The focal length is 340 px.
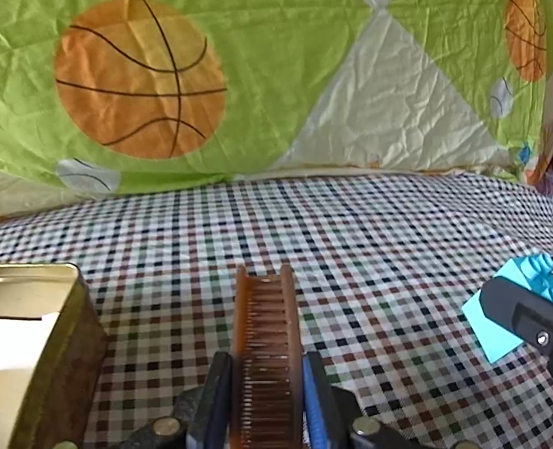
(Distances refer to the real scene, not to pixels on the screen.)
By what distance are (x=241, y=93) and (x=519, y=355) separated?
316 millimetres

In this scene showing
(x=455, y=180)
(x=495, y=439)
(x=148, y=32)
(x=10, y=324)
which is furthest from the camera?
(x=455, y=180)

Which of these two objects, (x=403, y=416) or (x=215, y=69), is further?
(x=215, y=69)

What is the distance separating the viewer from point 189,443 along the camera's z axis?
2.62 inches

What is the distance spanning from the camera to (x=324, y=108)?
0.341 m

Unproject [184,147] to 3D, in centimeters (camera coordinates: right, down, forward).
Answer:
(-8.6, -7.5, 31.0)

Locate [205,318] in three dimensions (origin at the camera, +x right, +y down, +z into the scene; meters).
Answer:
(-0.044, 0.058, 0.202)

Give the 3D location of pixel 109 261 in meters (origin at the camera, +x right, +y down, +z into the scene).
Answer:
(-0.133, 0.026, 0.248)

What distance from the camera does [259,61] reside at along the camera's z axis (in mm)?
294

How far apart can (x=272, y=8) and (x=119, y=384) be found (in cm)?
32.2

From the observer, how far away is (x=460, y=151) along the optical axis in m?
0.431

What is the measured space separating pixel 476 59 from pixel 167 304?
0.474m

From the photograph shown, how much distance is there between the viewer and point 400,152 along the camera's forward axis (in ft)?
1.323

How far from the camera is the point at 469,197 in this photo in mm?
391

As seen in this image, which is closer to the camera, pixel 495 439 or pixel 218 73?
pixel 495 439

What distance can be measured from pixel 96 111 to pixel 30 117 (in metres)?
0.066

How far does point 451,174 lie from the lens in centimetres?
44.6

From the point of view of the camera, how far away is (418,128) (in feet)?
1.283

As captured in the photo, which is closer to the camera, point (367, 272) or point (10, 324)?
point (10, 324)

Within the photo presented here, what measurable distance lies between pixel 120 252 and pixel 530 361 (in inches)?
12.80

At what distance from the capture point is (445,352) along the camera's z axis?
0.601 ft

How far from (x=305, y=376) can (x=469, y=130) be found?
45.3cm

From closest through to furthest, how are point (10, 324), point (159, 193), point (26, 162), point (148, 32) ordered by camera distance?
point (10, 324) < point (148, 32) < point (26, 162) < point (159, 193)
